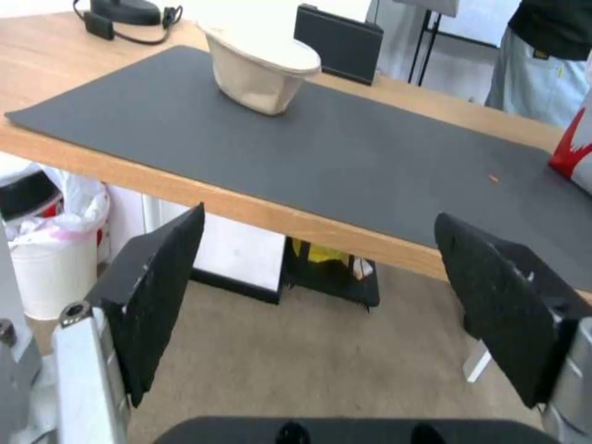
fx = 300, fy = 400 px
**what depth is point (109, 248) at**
114.8 centimetres

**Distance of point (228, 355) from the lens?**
106.1 centimetres

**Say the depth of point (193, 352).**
104.6 centimetres

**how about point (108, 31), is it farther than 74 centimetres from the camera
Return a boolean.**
False

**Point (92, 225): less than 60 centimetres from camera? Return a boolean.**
False

